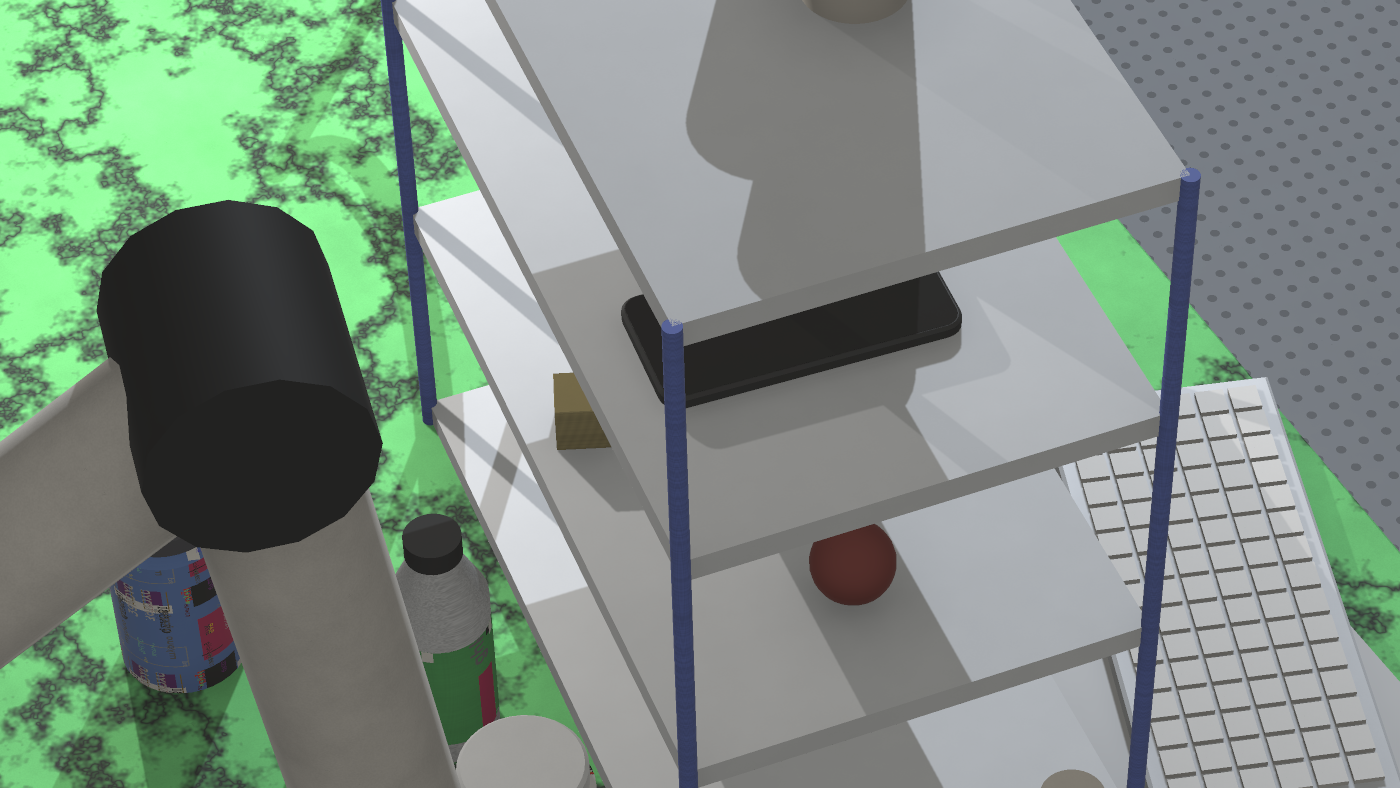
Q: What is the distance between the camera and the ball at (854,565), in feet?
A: 6.6
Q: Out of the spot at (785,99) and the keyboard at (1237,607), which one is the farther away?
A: keyboard at (1237,607)
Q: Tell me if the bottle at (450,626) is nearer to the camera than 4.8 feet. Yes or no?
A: No
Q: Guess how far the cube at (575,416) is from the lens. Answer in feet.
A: 6.9
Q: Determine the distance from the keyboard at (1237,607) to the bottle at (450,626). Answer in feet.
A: 1.4
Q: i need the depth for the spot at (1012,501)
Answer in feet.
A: 6.9
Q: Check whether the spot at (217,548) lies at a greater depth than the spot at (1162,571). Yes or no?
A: No
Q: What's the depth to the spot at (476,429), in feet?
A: 7.7
